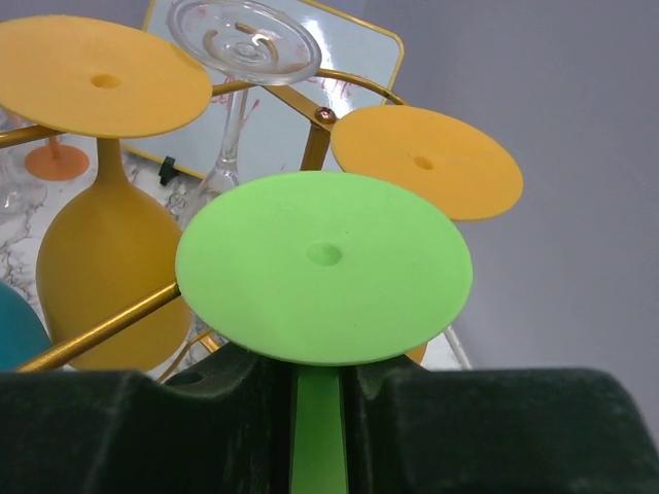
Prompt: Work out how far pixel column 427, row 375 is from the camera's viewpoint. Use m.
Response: 0.033 m.

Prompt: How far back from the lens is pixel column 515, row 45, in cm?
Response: 43.8 cm.

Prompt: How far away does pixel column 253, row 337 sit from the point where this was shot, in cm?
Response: 8.0 cm.

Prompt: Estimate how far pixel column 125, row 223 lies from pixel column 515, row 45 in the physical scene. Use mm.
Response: 440 mm.

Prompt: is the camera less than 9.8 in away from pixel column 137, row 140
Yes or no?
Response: No.

